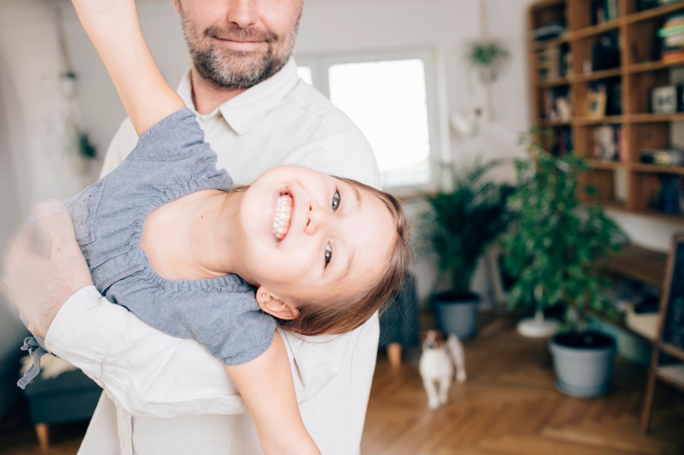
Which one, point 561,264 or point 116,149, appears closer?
point 116,149

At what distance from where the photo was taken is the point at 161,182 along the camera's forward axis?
2.61 feet

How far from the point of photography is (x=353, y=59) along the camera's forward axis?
4969 mm

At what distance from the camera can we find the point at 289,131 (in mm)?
1026

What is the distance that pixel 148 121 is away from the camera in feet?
2.54

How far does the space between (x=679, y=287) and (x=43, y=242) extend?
286 centimetres

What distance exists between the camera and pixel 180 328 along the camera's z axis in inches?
30.1

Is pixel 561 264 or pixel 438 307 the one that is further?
pixel 438 307

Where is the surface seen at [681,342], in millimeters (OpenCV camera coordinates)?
(1512, 511, 2734)

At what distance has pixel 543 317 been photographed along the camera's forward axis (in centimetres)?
456

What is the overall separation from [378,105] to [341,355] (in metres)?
4.26

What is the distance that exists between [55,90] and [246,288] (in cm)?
36

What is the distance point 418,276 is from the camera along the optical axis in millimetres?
5152

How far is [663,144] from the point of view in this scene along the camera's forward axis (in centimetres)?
376

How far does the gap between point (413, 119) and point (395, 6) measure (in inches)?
35.8

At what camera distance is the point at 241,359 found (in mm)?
768

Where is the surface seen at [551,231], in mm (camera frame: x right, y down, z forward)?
(1097, 22, 3217)

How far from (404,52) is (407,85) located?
0.26 meters

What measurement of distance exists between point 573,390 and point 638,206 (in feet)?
4.24

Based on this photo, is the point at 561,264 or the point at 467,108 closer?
the point at 561,264

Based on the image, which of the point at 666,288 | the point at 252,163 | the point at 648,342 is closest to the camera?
the point at 252,163

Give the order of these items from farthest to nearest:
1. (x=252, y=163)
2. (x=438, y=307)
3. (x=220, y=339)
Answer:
(x=438, y=307), (x=252, y=163), (x=220, y=339)

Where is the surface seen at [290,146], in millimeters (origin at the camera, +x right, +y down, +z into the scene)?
(-84, -134, 1007)
